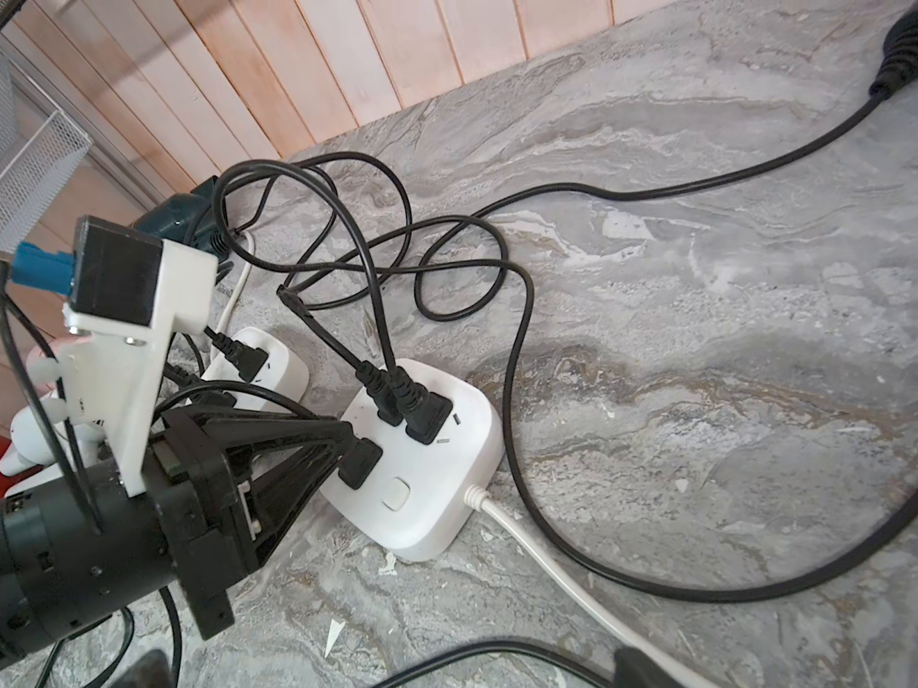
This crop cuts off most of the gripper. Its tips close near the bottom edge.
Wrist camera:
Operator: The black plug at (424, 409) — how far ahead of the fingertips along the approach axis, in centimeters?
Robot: Around 17.3 centimeters to go.
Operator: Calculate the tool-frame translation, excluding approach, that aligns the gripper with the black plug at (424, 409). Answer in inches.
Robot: The gripper should go 0.6 inches right and 1.1 inches down.
